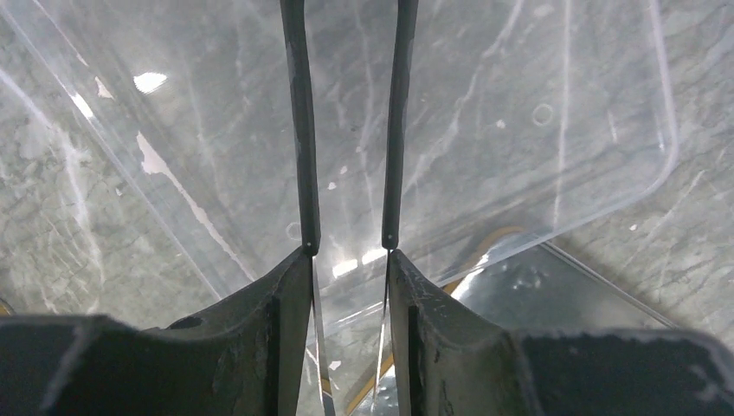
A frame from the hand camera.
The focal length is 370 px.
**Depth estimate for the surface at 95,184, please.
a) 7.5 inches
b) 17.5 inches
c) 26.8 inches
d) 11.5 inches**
a) 7.5 inches

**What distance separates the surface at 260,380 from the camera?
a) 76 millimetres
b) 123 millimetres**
a) 76 millimetres

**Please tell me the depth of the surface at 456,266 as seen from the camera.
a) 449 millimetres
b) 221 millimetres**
b) 221 millimetres

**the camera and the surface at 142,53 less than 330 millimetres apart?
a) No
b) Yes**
b) Yes

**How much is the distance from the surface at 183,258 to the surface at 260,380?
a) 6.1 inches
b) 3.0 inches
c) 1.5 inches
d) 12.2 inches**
a) 6.1 inches

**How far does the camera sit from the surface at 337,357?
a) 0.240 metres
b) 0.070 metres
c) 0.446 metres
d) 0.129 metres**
a) 0.240 metres

